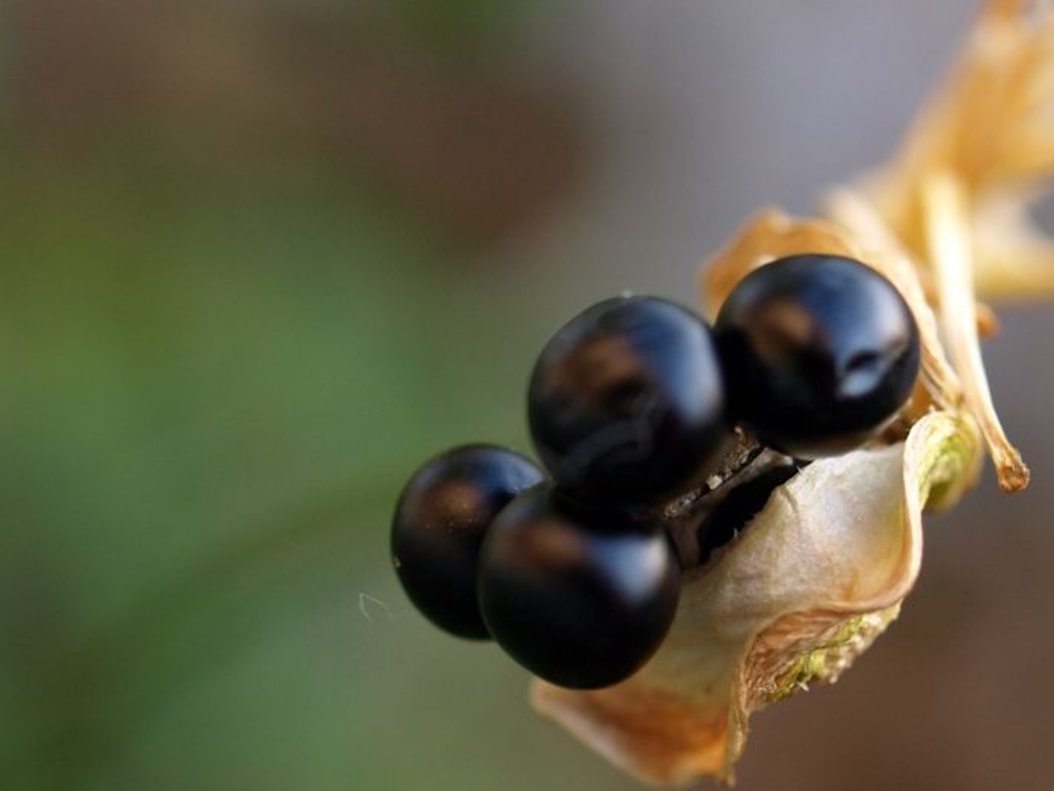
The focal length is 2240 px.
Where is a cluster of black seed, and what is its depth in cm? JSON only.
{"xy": [645, 459], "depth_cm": 5.3}
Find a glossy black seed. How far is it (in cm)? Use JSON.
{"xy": [628, 402], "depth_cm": 5.3}
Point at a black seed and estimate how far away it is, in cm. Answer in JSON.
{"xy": [577, 589], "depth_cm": 5.4}
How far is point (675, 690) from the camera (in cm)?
6.5
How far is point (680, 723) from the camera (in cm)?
6.7
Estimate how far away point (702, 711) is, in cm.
6.6
